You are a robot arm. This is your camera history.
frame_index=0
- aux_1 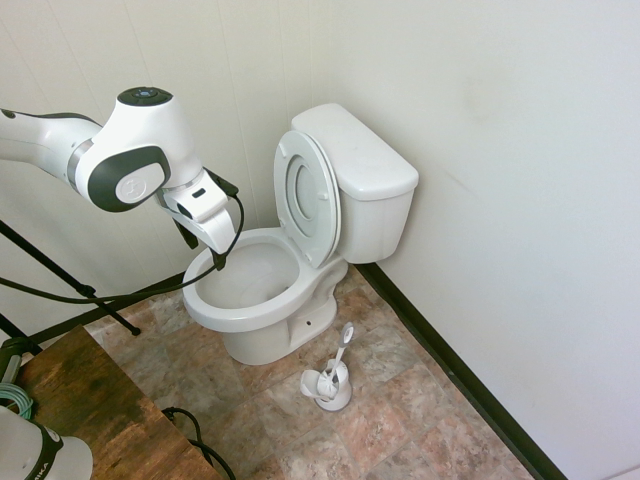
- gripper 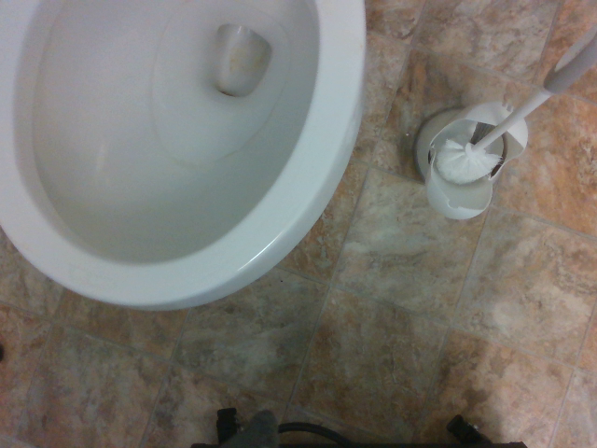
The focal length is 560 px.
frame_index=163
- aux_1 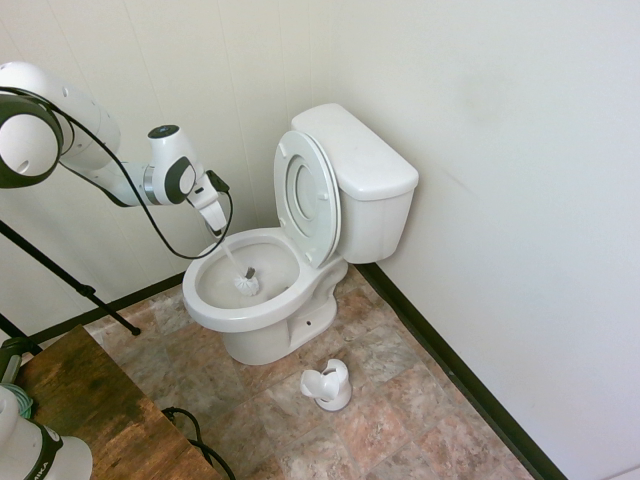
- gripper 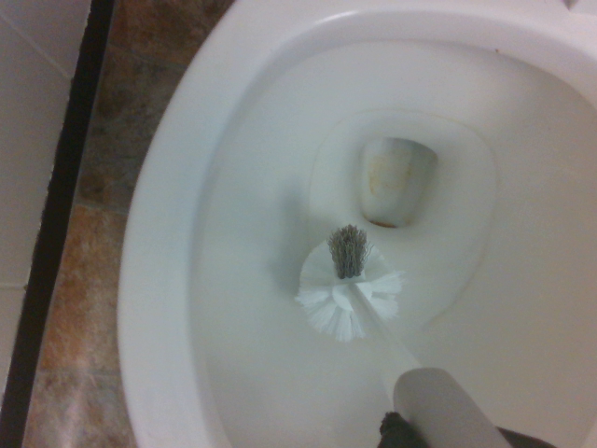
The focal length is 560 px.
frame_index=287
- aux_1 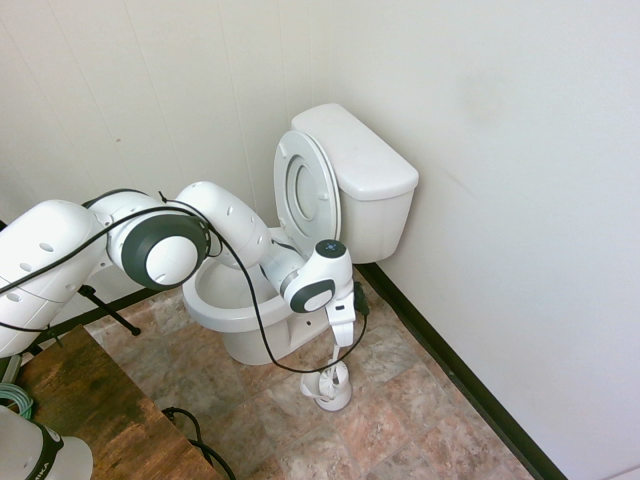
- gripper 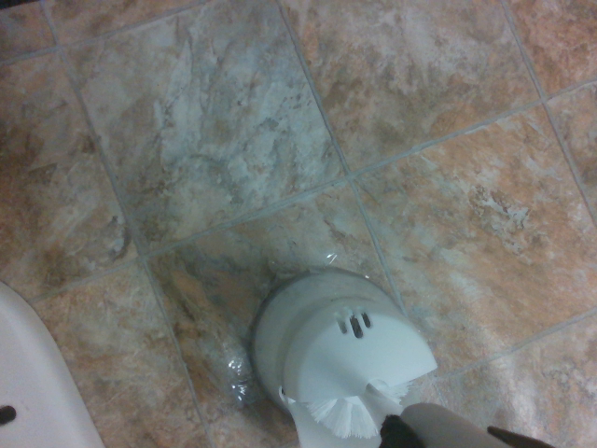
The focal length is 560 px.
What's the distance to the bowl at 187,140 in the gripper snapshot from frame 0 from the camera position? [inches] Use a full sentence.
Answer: The camera is separated from the bowl at 187,140 in the gripper snapshot from frame 0 by 28.3 inches.
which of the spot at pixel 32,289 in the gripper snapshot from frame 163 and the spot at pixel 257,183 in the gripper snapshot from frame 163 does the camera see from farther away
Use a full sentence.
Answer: When the spot at pixel 32,289 in the gripper snapshot from frame 163 and the spot at pixel 257,183 in the gripper snapshot from frame 163 are compared by camera distance, the farther is the spot at pixel 32,289 in the gripper snapshot from frame 163.
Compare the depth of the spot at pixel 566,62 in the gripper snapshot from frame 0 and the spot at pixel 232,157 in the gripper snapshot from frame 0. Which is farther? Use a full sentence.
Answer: Seen from the camera, of the spot at pixel 566,62 in the gripper snapshot from frame 0 and the spot at pixel 232,157 in the gripper snapshot from frame 0 the further one is the spot at pixel 232,157 in the gripper snapshot from frame 0.
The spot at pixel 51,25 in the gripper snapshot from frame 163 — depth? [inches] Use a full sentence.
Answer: The spot at pixel 51,25 in the gripper snapshot from frame 163 lies at roughly 23.6 inches from the camera.
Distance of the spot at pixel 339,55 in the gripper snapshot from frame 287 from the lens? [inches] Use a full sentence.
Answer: Relative to the camera, the spot at pixel 339,55 in the gripper snapshot from frame 287 sits at a depth of 20.8 inches.
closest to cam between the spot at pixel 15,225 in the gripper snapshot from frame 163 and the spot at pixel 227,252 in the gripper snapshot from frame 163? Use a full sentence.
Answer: Measured from the camera, the closer of the spot at pixel 15,225 in the gripper snapshot from frame 163 and the spot at pixel 227,252 in the gripper snapshot from frame 163 is the spot at pixel 227,252 in the gripper snapshot from frame 163.
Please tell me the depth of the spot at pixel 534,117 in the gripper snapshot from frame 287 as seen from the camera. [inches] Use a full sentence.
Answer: The camera's distance to the spot at pixel 534,117 in the gripper snapshot from frame 287 comes out to 21.2 inches.
